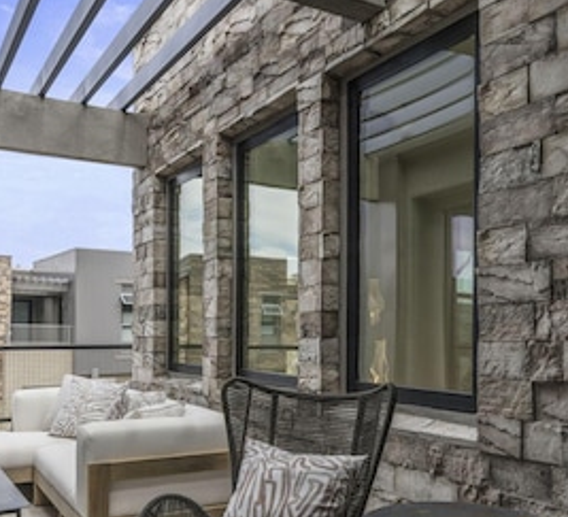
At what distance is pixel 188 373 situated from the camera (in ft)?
15.8

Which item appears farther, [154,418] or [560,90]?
[154,418]

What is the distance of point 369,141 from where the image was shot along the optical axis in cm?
315

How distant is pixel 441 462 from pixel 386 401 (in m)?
0.37

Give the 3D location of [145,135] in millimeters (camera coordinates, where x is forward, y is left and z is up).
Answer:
(5264, 1028, 893)

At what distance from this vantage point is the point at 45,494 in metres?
4.00

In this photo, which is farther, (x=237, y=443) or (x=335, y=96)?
(x=335, y=96)

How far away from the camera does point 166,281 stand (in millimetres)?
5137

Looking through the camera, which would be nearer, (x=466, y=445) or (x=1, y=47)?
(x=466, y=445)

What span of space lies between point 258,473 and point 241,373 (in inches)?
72.4

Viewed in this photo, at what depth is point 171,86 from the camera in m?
4.88

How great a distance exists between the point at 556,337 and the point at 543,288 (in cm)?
16

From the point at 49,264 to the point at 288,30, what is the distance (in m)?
15.9

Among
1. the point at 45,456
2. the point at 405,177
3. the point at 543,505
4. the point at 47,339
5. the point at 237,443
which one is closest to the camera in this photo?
the point at 543,505

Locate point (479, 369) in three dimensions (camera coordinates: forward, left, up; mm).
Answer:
(2258, -678, -388)

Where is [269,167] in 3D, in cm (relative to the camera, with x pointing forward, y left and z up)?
(403, 8, 51)

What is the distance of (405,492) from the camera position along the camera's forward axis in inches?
98.9

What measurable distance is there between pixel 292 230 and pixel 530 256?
1794 mm

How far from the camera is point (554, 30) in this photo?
214 cm

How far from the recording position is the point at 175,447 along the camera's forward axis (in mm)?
3219

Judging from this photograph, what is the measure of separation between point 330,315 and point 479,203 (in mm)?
1019

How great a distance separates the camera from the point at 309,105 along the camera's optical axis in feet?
10.8

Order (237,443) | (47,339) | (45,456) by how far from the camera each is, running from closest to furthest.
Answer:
(237,443)
(45,456)
(47,339)
